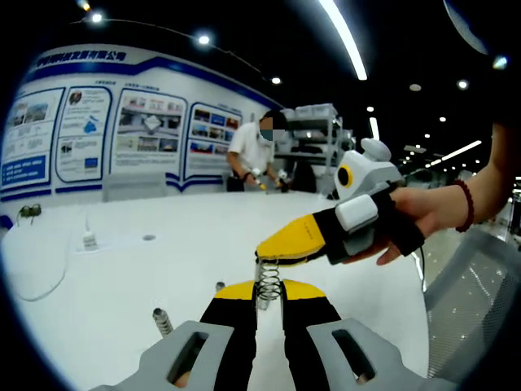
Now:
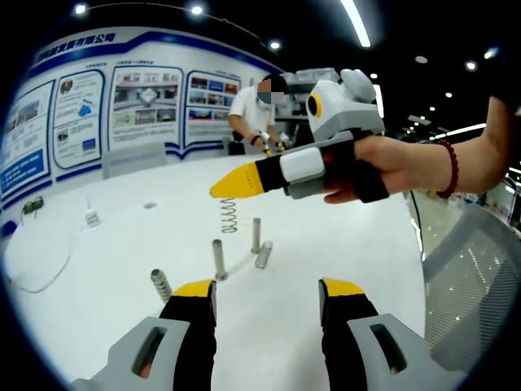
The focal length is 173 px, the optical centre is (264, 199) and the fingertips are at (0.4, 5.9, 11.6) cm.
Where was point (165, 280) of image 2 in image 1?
[167, 320]
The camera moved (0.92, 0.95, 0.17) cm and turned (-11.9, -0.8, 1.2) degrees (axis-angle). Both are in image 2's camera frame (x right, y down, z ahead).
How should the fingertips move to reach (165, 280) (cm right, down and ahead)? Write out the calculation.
In image 1: (167, 320)
Lens distortion: too large to triangulate
Estimated depth ~ 13.5 cm
Right of the camera ~ -9.7 cm
Down from the camera ~ 7.9 cm
Offset = (right, down, depth) - fingertips = (-9.7, 7.9, 13.5) - (0.4, 5.9, 11.6) = (-10.1, 2.0, 1.9) cm
Between the fingers? no
